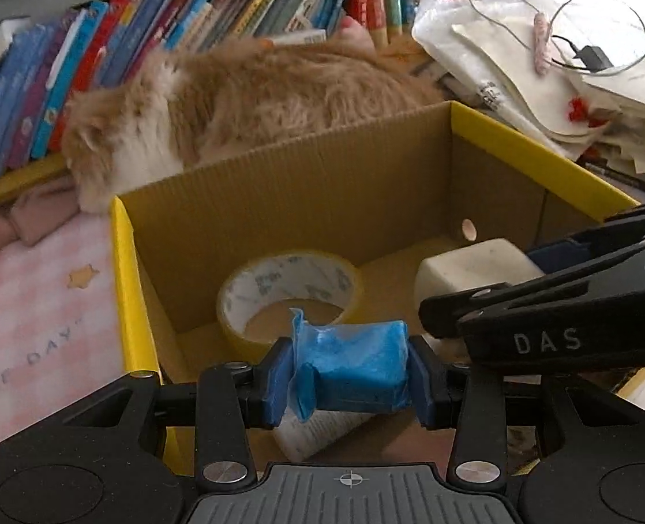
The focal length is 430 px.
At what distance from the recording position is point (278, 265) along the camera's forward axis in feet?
0.935

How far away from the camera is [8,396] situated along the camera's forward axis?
257mm

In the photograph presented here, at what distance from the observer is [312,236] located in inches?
11.54

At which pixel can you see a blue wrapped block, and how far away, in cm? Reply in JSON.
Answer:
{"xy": [352, 363], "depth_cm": 12.7}

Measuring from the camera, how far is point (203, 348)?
0.919ft

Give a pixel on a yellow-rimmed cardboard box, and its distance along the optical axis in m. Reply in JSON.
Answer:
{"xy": [288, 190], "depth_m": 0.265}

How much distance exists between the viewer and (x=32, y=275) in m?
0.370

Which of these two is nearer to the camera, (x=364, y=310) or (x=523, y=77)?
(x=364, y=310)

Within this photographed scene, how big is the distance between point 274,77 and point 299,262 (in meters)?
0.196

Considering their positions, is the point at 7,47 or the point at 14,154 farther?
the point at 14,154

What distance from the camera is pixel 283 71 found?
14.81 inches

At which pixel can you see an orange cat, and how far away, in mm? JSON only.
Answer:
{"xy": [248, 104], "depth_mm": 365}

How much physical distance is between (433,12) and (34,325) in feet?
1.891

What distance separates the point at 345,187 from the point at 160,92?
0.254m

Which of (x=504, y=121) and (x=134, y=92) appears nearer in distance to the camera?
(x=134, y=92)

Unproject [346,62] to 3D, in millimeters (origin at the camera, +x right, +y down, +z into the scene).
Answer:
(20, -187, 374)

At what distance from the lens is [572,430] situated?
65 mm

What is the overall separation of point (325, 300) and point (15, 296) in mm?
311

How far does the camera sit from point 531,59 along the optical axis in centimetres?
46.0

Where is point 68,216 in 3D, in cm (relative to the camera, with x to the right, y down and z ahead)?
(-29.7, -4.9, 44.0)
